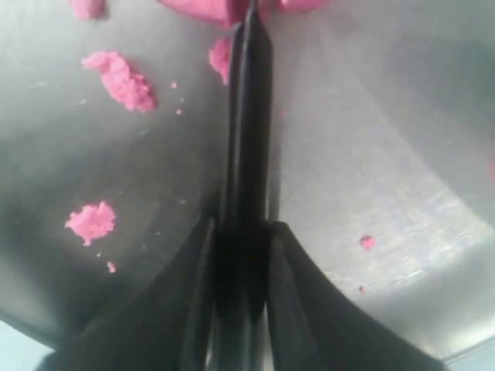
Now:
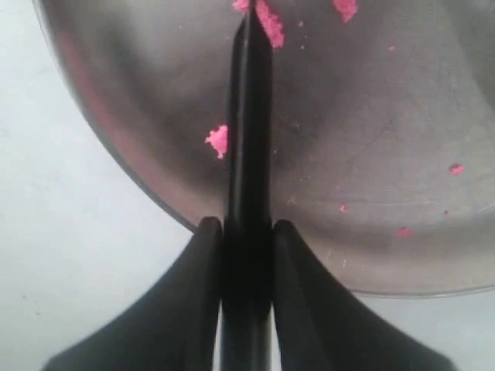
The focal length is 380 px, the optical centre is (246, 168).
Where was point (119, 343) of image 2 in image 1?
on the gripper
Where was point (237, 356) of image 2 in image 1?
moved
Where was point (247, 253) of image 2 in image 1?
moved
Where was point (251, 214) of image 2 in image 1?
moved
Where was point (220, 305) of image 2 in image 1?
moved
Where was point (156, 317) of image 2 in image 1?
on the gripper
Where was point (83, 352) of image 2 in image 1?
on the gripper
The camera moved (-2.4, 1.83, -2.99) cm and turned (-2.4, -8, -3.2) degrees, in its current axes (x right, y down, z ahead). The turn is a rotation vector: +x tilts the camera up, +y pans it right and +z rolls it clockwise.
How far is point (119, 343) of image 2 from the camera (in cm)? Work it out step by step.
Match in image 1: it moves with the camera, so can't triangulate
Depth ≈ 6.4 cm
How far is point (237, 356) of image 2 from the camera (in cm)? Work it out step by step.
Match in image 1: it moved, so can't triangulate
Depth ≈ 11.1 cm
